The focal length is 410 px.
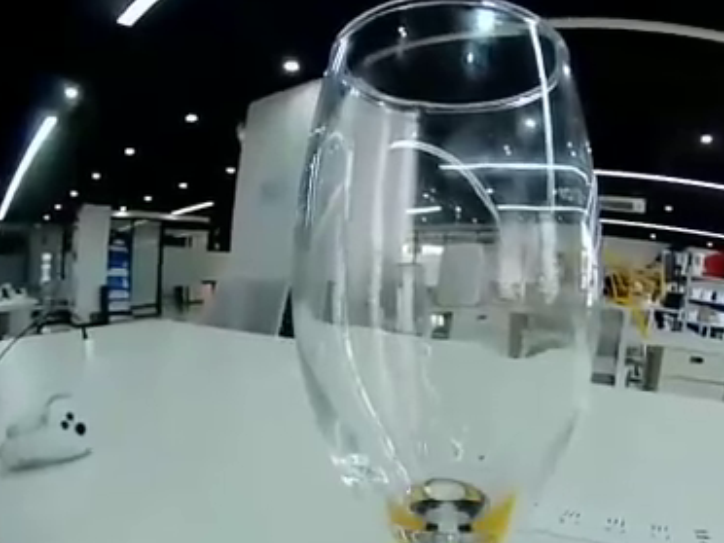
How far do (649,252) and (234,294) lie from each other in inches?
200.46

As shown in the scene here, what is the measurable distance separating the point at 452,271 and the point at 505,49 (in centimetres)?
4.9

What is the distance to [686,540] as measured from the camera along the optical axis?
214mm

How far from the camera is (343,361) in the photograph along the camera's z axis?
0.076 meters

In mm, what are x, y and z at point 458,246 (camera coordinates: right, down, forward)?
(17, -5, 71)

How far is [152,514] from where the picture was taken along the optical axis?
292mm

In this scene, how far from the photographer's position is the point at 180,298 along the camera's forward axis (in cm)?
621.2

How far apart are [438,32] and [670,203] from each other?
230.24 inches

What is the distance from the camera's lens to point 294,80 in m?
3.030

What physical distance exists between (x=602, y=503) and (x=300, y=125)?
2959 millimetres

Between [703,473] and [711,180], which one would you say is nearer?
[703,473]

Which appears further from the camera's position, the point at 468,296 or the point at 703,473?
the point at 703,473

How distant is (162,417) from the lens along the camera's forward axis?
1.810 ft

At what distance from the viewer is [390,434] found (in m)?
0.072

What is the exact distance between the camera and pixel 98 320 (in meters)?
5.444

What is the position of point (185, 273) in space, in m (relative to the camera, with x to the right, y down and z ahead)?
(-2.842, -0.079, 6.230)

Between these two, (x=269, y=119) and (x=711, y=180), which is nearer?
(x=269, y=119)

